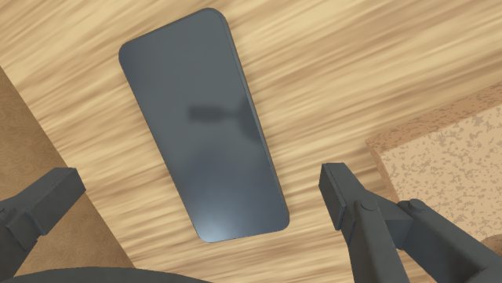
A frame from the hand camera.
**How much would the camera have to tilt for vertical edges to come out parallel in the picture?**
70°

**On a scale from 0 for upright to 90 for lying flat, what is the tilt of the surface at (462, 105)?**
0°

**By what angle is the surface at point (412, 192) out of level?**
0°

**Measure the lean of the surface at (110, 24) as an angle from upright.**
90°

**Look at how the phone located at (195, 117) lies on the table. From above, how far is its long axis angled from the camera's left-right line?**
71°

